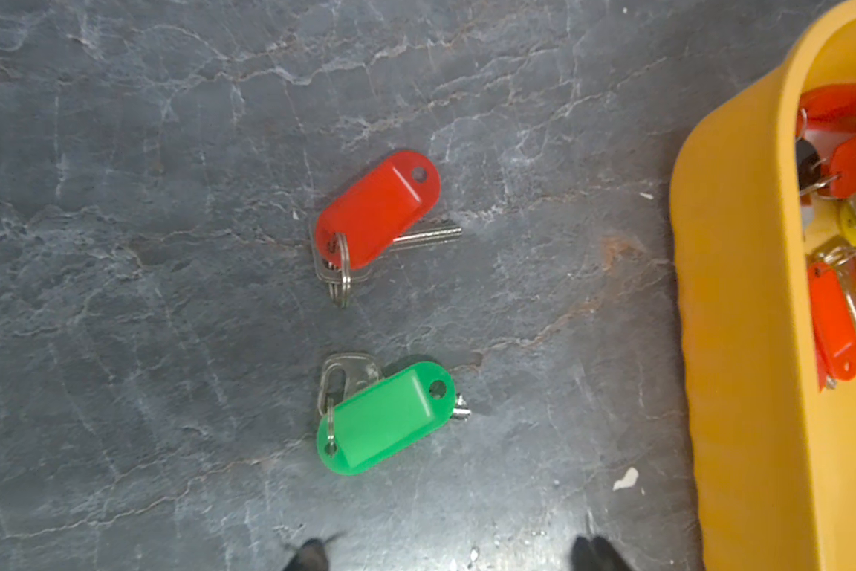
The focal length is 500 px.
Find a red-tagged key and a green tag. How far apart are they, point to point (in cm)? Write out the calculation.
Red-tagged key: pixel (390, 199), depth ≈ 17.2 cm
Green tag: pixel (405, 407), depth ≈ 16.8 cm
Offset across the image ≈ 6.6 cm
Depth offset = 17.2 - 16.8 = 0.4 cm
Distance = √(offset across the image² + depth offset²) = √(6.6² + 0.4²) = 6.6 cm
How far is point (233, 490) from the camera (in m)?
0.158
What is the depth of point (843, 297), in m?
0.213
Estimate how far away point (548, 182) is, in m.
0.192
